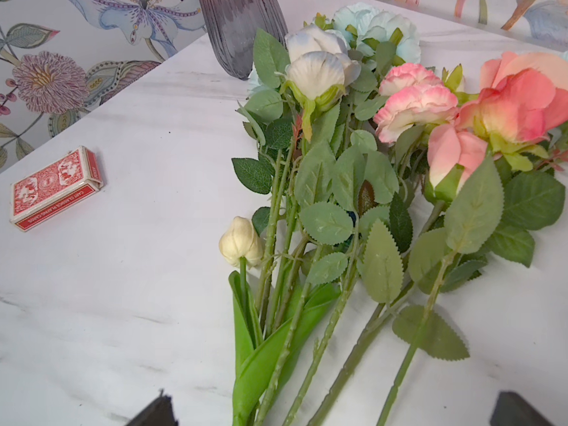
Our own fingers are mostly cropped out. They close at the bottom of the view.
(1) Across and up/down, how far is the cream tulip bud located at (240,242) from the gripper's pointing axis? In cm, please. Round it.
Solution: left: 8 cm, down: 4 cm
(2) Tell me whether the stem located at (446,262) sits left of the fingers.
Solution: no
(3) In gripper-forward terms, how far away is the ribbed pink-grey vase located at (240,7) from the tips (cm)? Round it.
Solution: about 39 cm
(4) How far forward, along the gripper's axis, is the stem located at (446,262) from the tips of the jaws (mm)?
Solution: about 127 mm
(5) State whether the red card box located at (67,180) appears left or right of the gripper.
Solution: left
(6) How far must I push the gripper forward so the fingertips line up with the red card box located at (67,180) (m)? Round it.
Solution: about 0.30 m
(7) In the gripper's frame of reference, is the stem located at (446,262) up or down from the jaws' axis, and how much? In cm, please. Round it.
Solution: down: 3 cm
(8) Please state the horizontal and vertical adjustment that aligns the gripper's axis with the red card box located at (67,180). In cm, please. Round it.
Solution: left: 31 cm, down: 3 cm
